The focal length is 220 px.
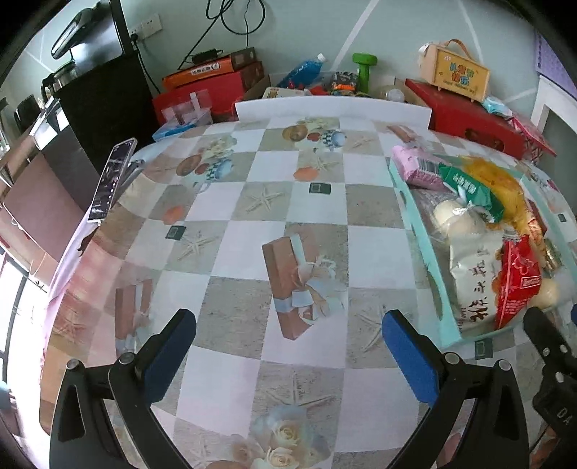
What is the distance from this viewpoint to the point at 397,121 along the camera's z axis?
1.149 feet

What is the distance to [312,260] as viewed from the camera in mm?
196

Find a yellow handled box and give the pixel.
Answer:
(458, 73)

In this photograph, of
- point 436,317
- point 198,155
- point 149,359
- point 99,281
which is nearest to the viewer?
point 149,359

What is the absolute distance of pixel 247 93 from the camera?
0.435 m

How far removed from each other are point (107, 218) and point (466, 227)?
1.266 ft

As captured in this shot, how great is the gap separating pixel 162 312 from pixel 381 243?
220 millimetres

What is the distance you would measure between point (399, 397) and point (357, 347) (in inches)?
2.09

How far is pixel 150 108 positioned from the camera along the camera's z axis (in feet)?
1.592

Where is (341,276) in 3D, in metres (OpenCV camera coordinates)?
(0.046, 0.024, 0.184)

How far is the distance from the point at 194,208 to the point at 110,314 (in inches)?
6.46

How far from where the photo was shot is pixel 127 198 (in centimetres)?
24.3

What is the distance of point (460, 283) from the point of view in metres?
0.133

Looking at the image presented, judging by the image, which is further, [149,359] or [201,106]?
[201,106]

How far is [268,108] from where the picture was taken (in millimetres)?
384

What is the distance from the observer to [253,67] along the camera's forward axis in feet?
1.574

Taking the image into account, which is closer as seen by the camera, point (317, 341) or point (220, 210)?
point (317, 341)

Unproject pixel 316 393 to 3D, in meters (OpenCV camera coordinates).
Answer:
(0.020, 0.103, 0.132)
